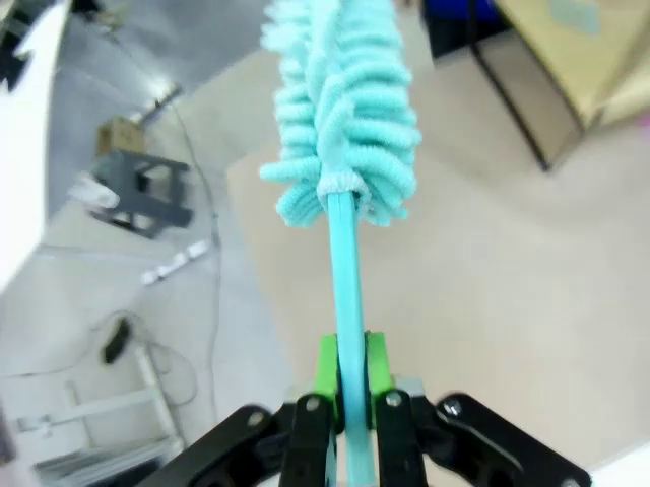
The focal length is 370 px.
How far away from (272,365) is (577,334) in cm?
129.7

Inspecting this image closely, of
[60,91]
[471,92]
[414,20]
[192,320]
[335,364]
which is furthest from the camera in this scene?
[60,91]

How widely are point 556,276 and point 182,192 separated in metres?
1.681

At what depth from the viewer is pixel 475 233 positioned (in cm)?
40.9

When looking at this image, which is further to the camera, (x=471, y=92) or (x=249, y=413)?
(x=471, y=92)

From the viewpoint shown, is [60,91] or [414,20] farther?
[60,91]

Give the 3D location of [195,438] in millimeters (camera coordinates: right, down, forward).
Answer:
(-656, 946, 1592)

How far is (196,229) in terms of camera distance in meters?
1.667

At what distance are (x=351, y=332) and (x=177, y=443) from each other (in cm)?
187.2

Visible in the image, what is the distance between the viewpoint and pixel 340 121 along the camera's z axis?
0.127 metres

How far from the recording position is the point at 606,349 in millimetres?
338

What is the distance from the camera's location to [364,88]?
135 millimetres

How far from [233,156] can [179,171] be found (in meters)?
0.301

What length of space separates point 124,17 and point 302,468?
10.843ft

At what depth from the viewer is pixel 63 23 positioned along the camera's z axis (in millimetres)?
965

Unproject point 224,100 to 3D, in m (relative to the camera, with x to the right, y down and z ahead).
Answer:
(-0.511, -0.744, 1.699)

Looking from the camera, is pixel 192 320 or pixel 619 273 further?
pixel 192 320

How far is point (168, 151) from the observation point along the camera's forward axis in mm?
1805

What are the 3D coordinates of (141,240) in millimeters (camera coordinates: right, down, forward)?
(-984, -45, 1791)

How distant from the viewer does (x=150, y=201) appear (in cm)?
148.9

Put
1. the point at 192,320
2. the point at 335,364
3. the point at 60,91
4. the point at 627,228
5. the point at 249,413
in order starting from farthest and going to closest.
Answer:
the point at 60,91 → the point at 192,320 → the point at 627,228 → the point at 335,364 → the point at 249,413

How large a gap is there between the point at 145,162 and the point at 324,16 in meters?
1.652

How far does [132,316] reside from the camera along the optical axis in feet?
5.824
